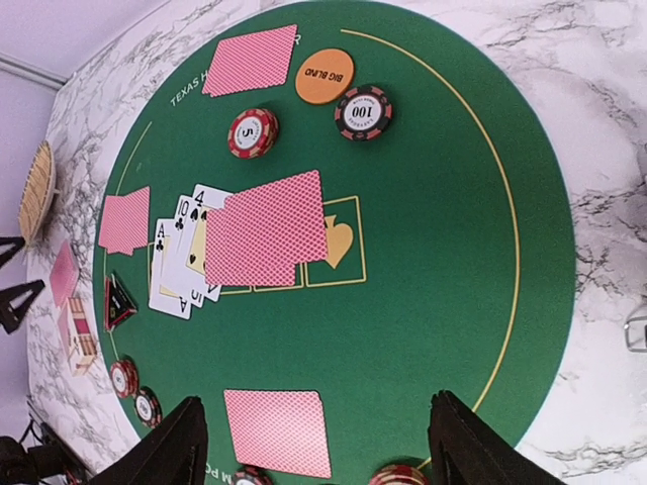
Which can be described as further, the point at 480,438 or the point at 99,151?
the point at 99,151

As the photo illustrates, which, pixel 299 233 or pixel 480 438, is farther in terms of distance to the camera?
pixel 299 233

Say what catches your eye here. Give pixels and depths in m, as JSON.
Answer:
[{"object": "orange button", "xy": [324, 76], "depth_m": 0.245}]

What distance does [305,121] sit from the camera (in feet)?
0.83

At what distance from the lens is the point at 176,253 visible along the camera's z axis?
30.2cm

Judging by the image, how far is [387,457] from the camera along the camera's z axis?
0.635 ft

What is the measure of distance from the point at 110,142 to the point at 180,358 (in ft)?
1.01

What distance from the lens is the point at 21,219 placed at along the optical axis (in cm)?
53.2

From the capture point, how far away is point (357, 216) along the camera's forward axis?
8.84 inches

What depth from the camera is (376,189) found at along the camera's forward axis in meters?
0.22

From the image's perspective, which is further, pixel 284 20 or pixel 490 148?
pixel 284 20

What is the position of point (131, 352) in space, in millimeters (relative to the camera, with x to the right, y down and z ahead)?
(-197, 121, 327)

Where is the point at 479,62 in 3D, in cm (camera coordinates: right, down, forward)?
(11.0, -11.9, 19.4)

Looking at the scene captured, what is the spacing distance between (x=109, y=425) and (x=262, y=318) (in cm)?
30.7

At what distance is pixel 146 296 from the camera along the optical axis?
1.055 feet

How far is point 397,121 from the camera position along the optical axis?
218mm

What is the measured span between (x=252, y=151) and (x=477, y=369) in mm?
213

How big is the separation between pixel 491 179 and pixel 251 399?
0.753 ft
